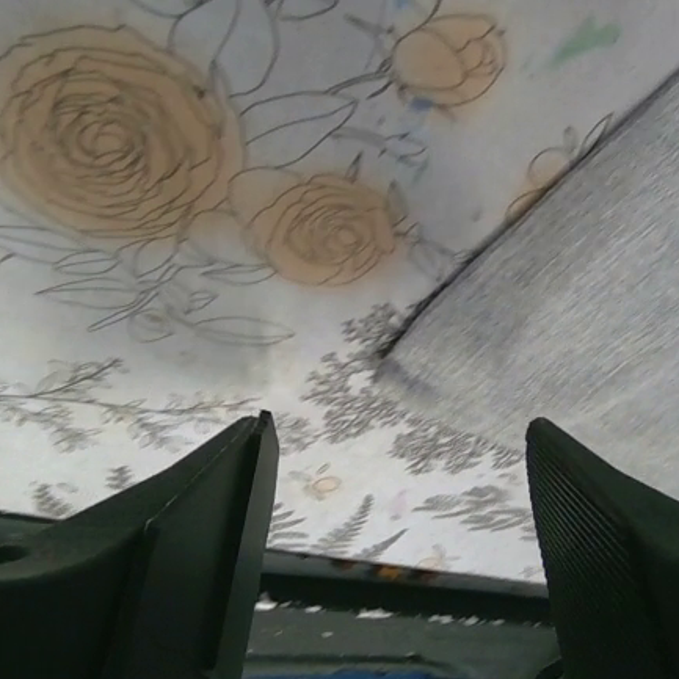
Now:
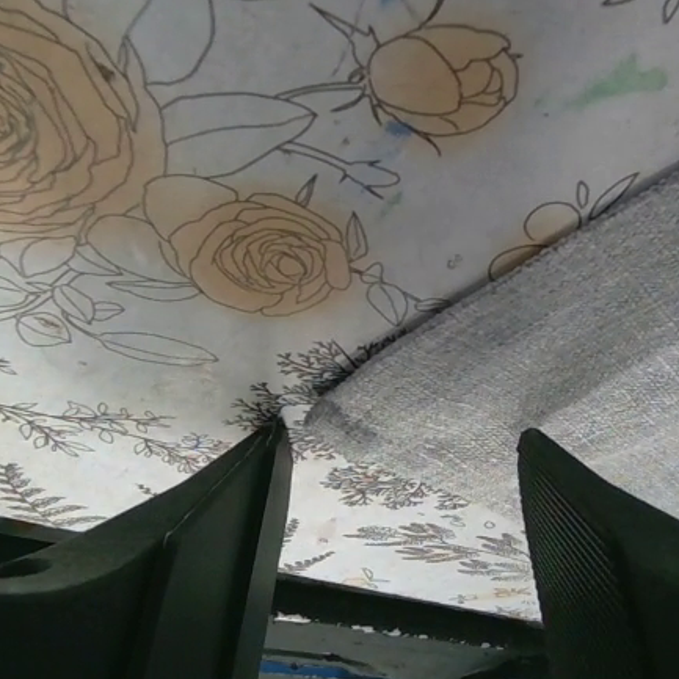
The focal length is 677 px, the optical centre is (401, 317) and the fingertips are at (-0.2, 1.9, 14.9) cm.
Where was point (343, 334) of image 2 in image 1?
[395, 295]
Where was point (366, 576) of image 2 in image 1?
[438, 554]
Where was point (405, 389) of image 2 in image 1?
[453, 338]
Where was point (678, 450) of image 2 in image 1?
out of view
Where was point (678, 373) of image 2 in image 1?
out of view
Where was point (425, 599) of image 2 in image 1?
[495, 576]
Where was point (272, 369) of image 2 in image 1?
[338, 338]
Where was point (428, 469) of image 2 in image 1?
[483, 423]
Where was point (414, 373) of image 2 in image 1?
[459, 321]
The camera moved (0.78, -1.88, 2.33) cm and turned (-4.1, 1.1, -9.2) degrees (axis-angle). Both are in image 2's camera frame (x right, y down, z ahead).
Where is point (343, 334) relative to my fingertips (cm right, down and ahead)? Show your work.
Match in image 1: (395, 295)
Lens distortion: small
Without the rotation = (395, 295) rotated by (4.1, -1.1, 9.2) degrees = (389, 245)
Disparity in y = 245 - 334 = -89 px
Pixels from centre = 245 - 317 = -72 px
Depth = (focal length * move down - pixels from centre * move ahead) / disparity = (677 * (-1.88) - (-72) * 2.33) / (-89) = (-1272.76 - (-167.76)) / (-89) = -1105 / (-89) = 12.4 cm
Right of the camera = (x - centre x) * depth / focal length = (343 - 401) * 12.4 / 677 = -1.1 cm
Down from the camera = (y - centre y) * depth / focal length = (334 - 317) * 12.4 / 677 = 0.3 cm
Offset = (right, down, depth) - fingertips = (-1.1, 0.3, 12.4) - (-0.2, 1.9, 14.9) = (-0.9, -1.6, -2.5) cm
Between the fingers? no
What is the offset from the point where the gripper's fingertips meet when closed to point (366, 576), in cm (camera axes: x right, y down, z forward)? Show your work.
Match in image 1: (438, 554)
Lens distortion: small
Without the rotation = (438, 554) rotated by (4.1, -1.1, 9.2) degrees = (391, 503)
Disparity in y = 503 - 576 = -73 px
Pixels from centre = 503 - 317 = 186 px
Depth = (focal length * move down - pixels from centre * move ahead) / disparity = (677 * (-1.88) - 186 * 2.33) / (-73) = (-1272.76 - 433.38) / (-73) = -1706.14 / (-73) = 23.4 cm
Right of the camera = (x - centre x) * depth / focal length = (366 - 401) * 23.4 / 677 = -1.2 cm
Down from the camera = (y - centre y) * depth / focal length = (576 - 317) * 23.4 / 677 = 9.0 cm
Offset = (right, down, depth) - fingertips = (-1.2, 9.0, 23.4) - (-0.2, 1.9, 14.9) = (-1.0, 7.1, 8.5) cm
Between the fingers? no
